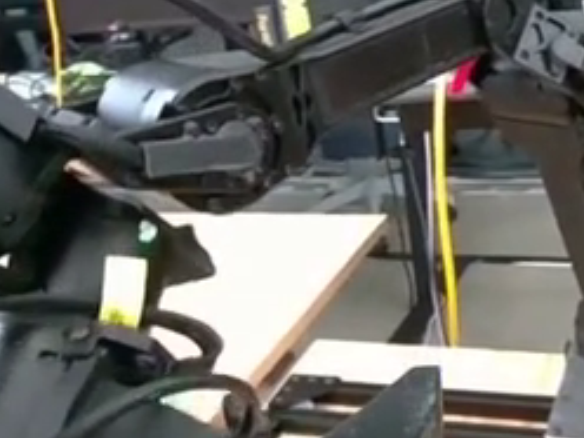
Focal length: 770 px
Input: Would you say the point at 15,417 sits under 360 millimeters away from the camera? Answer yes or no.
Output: Yes
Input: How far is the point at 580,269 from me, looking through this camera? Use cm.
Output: 58.6 centimeters
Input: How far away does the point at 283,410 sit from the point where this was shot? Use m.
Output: 0.810 meters
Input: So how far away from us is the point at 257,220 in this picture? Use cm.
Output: 143.3 centimeters
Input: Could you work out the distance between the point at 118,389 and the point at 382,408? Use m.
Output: 0.209 meters
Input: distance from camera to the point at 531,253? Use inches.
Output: 102.8 inches
